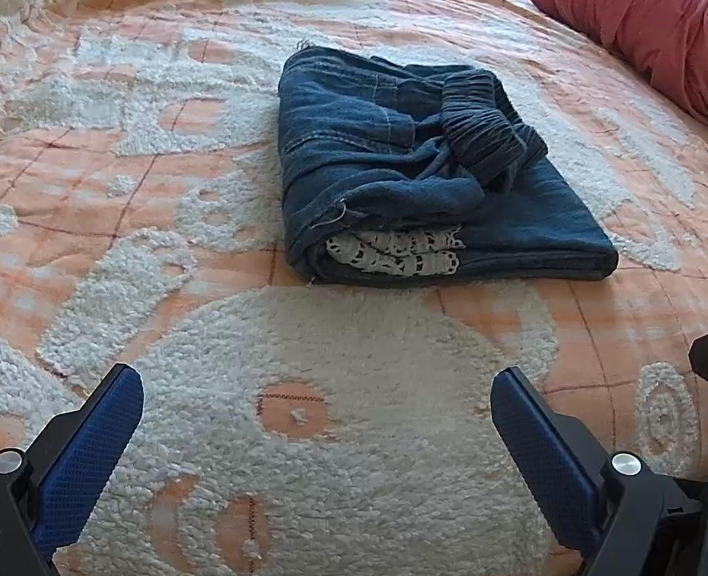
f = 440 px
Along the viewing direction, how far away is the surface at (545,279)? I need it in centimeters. The surface at (545,279) sits about 22 cm away.
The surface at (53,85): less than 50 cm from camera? Yes
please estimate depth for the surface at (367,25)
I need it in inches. The camera is 18 in from the surface at (367,25).
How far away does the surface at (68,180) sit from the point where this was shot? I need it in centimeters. Roughly 20 cm from the viewpoint.
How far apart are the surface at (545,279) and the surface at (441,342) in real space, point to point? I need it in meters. roughly 0.08 m
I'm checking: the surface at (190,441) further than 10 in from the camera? No
